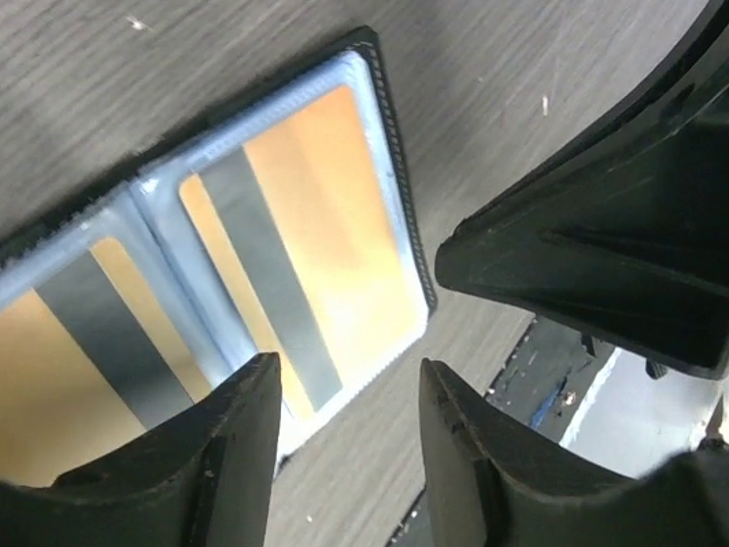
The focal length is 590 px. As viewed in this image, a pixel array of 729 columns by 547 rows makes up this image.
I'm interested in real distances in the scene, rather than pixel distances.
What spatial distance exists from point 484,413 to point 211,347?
0.07 m

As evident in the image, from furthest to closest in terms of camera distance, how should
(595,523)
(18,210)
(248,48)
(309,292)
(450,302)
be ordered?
1. (450,302)
2. (309,292)
3. (248,48)
4. (18,210)
5. (595,523)

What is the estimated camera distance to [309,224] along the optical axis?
0.16m

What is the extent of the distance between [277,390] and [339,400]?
0.153 ft

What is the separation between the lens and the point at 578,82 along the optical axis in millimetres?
278

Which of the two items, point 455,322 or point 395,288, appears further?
point 455,322

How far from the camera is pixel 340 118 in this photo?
15.7cm

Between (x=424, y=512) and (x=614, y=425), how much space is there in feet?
0.83

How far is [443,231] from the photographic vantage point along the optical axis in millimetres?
224

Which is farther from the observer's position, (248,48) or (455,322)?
(455,322)

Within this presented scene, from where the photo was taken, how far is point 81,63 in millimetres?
117

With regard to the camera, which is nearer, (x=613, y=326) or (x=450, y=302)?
(x=613, y=326)

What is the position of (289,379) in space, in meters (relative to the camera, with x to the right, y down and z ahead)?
(-0.021, 0.030, 0.167)

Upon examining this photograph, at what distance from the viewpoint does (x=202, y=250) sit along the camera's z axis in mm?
137

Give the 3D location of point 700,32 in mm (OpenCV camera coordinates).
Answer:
(78, -56, 139)

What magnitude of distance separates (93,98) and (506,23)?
0.522 ft

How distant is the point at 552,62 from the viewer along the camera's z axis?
0.26 m

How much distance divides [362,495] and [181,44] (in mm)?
172

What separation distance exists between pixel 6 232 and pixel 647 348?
0.15 meters

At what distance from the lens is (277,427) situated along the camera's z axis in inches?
5.68

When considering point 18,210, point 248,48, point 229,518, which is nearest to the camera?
point 229,518

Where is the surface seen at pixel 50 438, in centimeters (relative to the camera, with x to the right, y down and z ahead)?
(-6.5, 3.4, 11.9)

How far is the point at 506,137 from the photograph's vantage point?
0.24m
